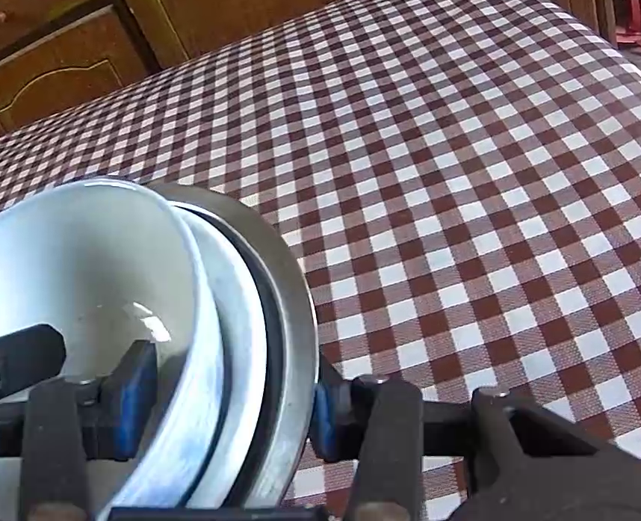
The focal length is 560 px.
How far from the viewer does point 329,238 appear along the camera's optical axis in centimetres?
38.3

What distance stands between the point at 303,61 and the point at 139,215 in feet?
1.61

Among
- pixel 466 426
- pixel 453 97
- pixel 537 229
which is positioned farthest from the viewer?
pixel 453 97

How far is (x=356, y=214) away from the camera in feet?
1.29

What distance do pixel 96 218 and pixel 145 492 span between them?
0.303 ft

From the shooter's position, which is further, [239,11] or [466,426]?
[239,11]

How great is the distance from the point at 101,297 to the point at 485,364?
19.7cm

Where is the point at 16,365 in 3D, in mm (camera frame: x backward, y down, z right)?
(-129, 29, -78)

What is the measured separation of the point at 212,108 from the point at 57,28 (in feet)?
1.46

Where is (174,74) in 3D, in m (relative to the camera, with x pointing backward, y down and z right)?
(-0.706, -0.252, -0.193)

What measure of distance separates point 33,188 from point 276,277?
0.58 meters

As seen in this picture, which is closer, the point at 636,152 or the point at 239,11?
the point at 636,152

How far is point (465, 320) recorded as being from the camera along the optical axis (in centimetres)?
30.3

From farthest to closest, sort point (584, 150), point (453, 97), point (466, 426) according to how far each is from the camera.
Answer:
point (453, 97)
point (584, 150)
point (466, 426)

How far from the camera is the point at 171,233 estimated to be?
0.14m

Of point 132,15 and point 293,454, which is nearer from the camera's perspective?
point 293,454

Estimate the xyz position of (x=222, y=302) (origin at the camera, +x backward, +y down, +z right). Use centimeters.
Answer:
(-12.1, 0.9, -2.1)

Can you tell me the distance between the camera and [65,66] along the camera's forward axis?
84.7 cm

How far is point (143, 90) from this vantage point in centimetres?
69.8

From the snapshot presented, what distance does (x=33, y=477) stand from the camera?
61 millimetres

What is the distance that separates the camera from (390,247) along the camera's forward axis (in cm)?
35.9

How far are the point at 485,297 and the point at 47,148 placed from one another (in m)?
0.60

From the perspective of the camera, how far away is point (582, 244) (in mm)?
308
